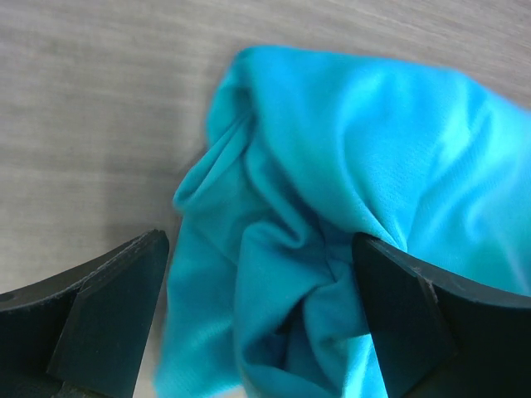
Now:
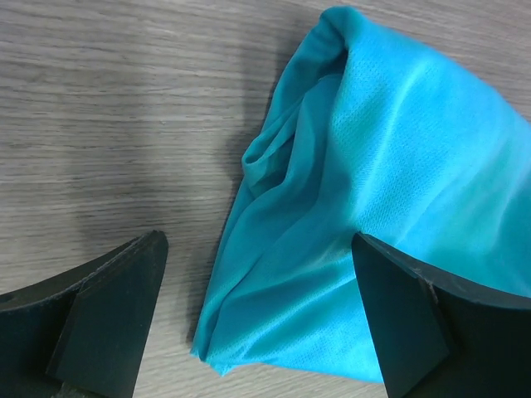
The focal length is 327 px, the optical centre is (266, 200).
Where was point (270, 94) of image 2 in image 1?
hidden
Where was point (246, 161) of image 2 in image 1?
moved
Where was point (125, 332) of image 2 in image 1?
on the gripper
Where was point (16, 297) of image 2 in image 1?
on the gripper
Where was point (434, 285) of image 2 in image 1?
on the gripper
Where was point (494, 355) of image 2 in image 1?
on the gripper
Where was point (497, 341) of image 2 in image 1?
on the gripper
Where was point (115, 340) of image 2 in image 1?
on the gripper
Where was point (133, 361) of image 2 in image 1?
on the gripper
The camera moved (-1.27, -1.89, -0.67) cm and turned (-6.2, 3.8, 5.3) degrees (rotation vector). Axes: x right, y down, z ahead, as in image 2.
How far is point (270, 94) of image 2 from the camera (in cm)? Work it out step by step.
Same point in image 1: hidden, so can't triangulate
Depth by eye ≈ 16.7 cm
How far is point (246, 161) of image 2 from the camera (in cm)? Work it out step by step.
Same point in image 1: it moved, so can't triangulate
Depth by eye ≈ 15.9 cm
